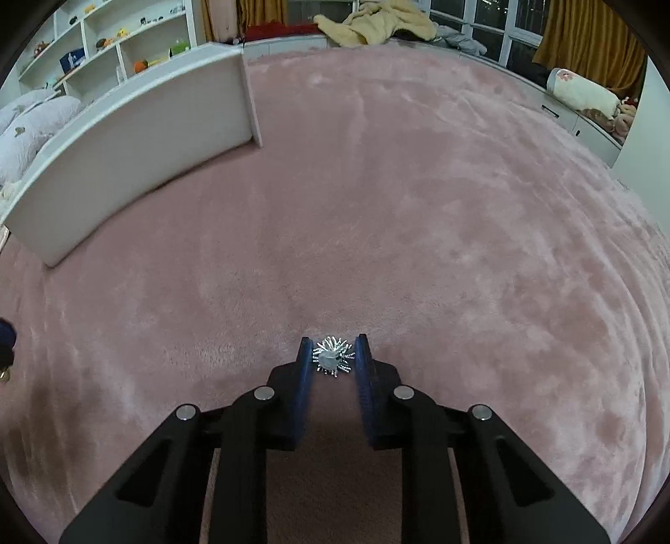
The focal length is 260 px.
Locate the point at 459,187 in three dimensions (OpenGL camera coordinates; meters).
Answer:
(0.097, 0.071, -0.176)

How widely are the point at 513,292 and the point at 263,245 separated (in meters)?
0.156

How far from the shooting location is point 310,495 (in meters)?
0.081

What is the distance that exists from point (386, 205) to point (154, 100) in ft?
0.657

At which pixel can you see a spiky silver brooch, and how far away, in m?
(332, 357), 0.114 m

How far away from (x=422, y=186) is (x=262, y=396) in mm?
171

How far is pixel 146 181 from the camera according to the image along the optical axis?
7.16 inches

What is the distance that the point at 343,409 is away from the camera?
10.3 cm

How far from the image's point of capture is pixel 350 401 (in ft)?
0.344

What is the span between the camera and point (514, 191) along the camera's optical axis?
179 mm

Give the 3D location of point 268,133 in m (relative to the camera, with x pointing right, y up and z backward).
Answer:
(-0.067, 0.145, -0.222)

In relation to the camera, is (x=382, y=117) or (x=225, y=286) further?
(x=382, y=117)

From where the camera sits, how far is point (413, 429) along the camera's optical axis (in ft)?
0.208

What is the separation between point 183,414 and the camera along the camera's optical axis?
0.207ft

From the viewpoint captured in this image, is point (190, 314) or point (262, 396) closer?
point (262, 396)

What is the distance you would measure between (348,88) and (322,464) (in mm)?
375

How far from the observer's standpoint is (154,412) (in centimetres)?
9.8

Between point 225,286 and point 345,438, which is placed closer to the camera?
point 345,438
